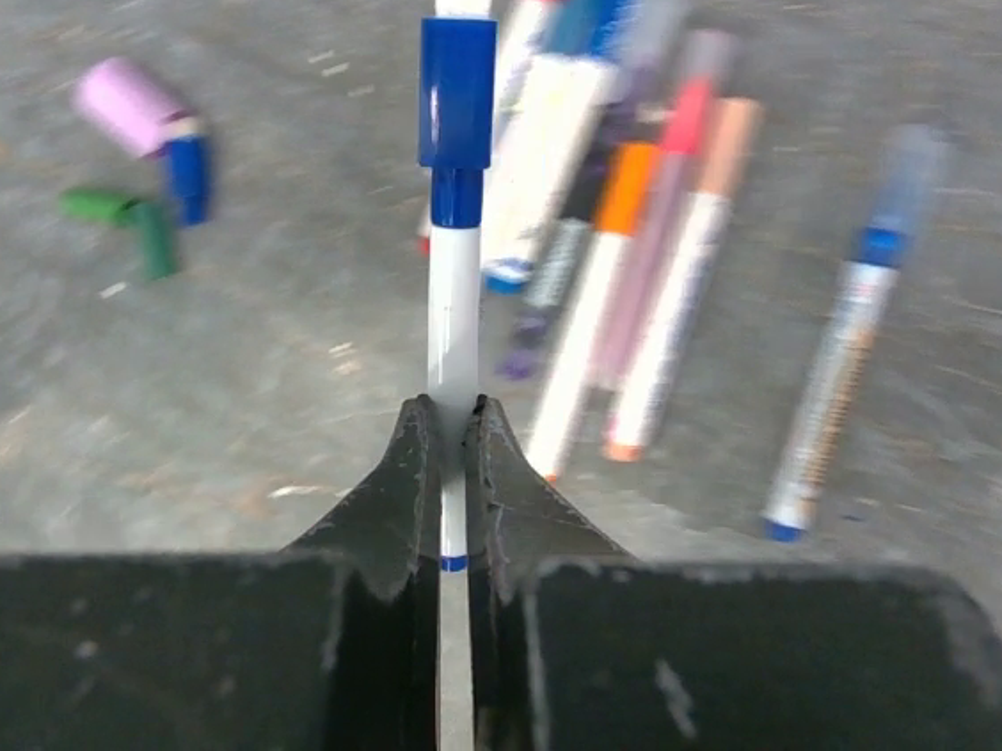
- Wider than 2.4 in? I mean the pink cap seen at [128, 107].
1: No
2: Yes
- 1: No
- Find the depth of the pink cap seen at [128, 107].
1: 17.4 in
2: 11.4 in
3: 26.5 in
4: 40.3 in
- 2: 11.4 in
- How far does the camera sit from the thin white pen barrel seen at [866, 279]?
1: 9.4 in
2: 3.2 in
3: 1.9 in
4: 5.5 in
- 1: 9.4 in
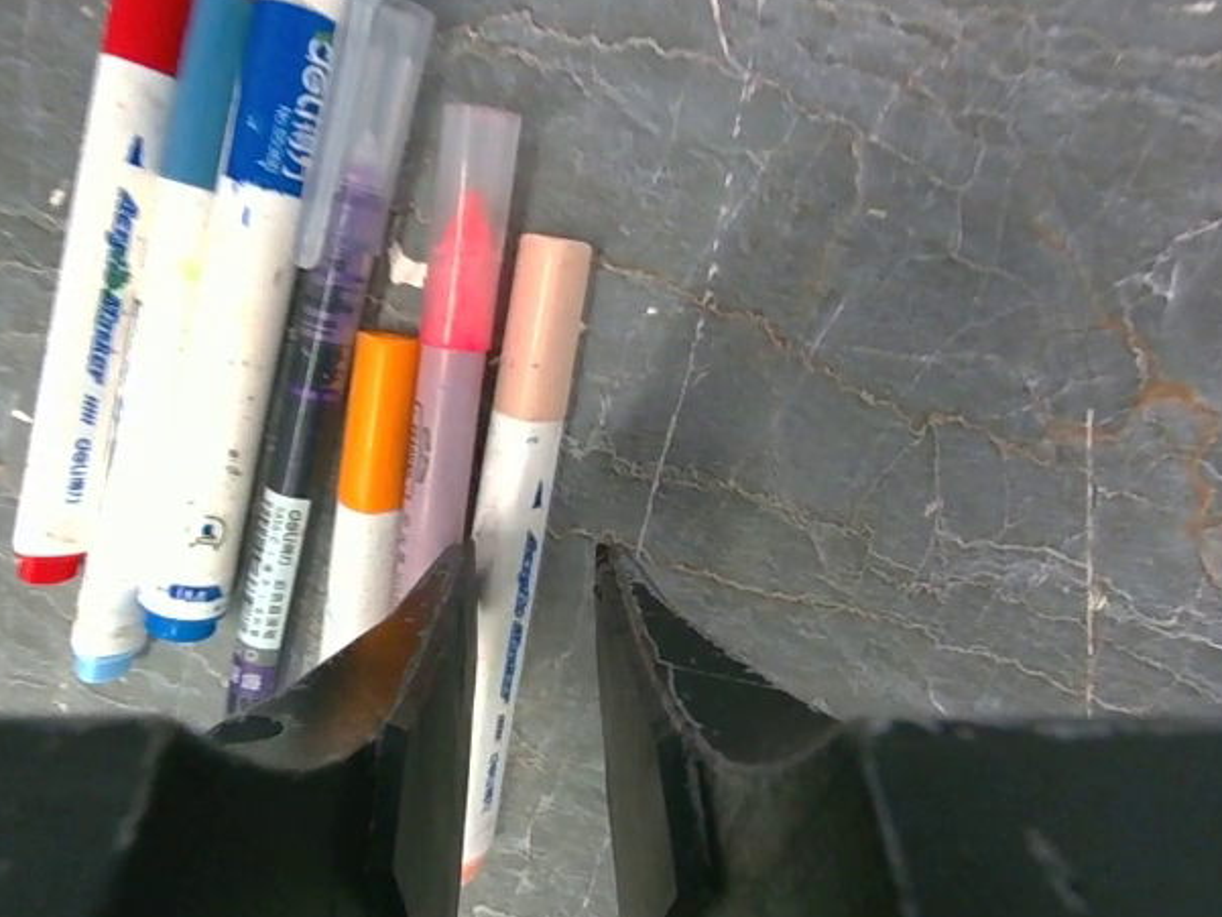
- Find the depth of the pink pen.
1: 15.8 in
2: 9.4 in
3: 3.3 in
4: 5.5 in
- 4: 5.5 in
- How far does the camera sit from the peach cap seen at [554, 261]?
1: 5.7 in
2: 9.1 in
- 1: 5.7 in
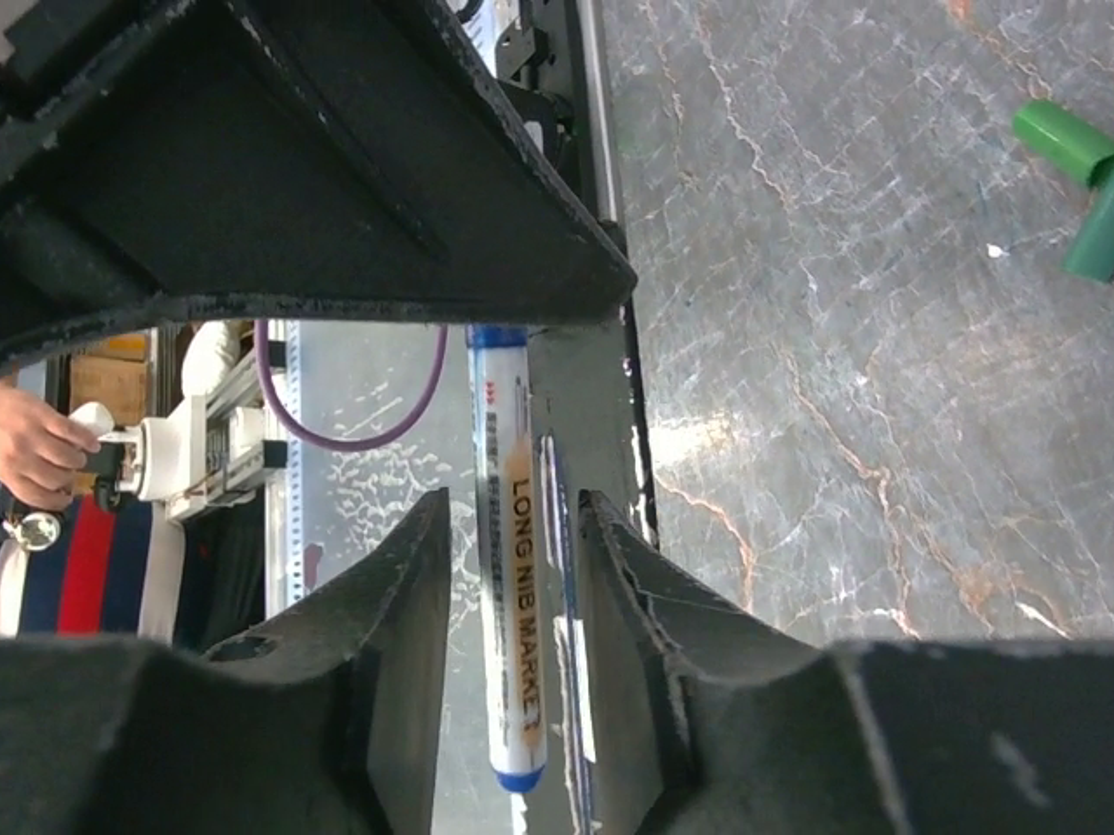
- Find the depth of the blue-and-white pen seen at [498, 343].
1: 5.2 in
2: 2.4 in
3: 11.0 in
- 1: 5.2 in
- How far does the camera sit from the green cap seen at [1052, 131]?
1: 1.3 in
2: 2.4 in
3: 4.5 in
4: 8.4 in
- 4: 8.4 in
